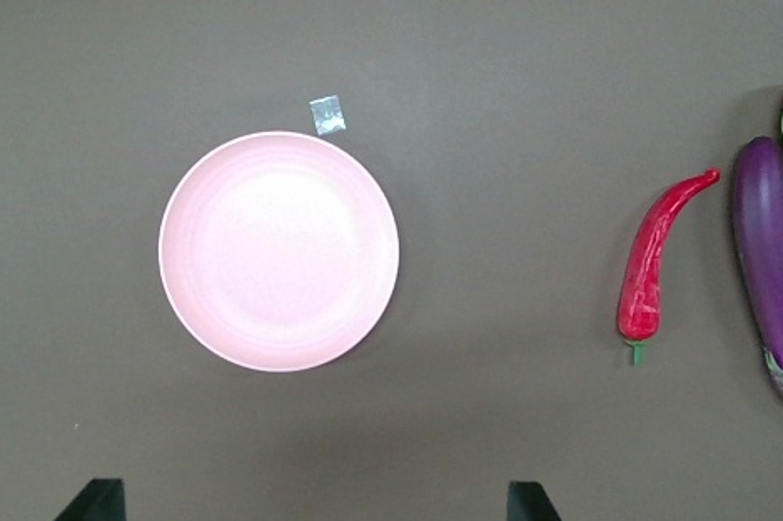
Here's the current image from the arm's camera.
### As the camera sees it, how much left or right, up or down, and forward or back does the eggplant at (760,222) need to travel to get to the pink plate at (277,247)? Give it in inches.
15.5 inches left; 0.8 inches down; 1.2 inches forward

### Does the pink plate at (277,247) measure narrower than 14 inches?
yes

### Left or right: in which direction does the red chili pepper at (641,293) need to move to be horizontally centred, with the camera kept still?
left

